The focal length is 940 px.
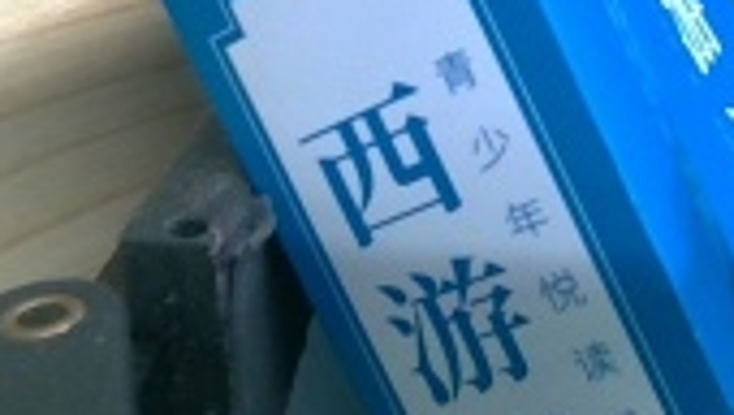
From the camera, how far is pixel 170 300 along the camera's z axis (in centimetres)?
7.5

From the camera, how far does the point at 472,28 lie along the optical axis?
0.075 metres

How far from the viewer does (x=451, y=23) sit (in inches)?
2.96

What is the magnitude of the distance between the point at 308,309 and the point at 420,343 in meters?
0.014

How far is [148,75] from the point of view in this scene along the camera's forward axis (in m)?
0.154

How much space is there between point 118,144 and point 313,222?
0.071m

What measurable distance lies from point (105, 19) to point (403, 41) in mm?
90

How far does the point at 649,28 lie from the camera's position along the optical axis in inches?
6.11

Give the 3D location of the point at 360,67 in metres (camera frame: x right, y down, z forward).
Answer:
(0.000, -0.012, 0.078)

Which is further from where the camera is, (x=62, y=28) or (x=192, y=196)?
(x=62, y=28)

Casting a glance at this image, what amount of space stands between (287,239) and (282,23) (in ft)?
0.063

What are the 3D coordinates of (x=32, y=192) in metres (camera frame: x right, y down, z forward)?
(-0.046, -0.003, 0.135)

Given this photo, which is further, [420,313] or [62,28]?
[62,28]

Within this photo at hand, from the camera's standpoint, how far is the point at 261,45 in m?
0.081

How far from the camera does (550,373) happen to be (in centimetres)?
8.1

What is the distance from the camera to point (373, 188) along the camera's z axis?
0.266 ft

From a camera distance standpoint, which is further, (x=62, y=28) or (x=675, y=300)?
(x=62, y=28)

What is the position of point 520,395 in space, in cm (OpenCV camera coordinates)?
(1.3, 1.6, 8.2)

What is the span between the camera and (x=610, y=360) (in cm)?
7.9

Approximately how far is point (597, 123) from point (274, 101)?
2.8 cm
